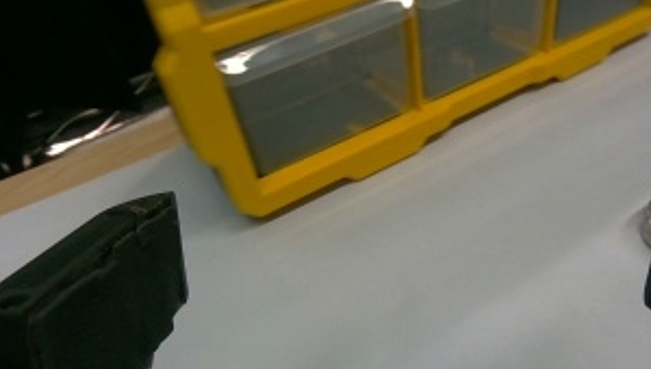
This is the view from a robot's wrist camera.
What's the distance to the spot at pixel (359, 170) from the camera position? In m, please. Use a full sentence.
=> The estimated depth of the spot at pixel (359, 170) from the camera is 0.304 m.
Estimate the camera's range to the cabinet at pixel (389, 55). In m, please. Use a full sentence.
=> The cabinet at pixel (389, 55) has a depth from the camera of 0.287 m.
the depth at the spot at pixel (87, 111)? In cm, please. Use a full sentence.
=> From the viewpoint of this photo, the spot at pixel (87, 111) is 176.5 cm away.
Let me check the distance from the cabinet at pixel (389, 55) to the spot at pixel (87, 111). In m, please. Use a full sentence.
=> A string stretched from the cabinet at pixel (389, 55) to the spot at pixel (87, 111) would measure 1.729 m.
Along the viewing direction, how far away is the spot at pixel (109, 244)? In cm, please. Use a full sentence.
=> The estimated depth of the spot at pixel (109, 244) from the camera is 7.5 cm.
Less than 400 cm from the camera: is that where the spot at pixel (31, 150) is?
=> yes
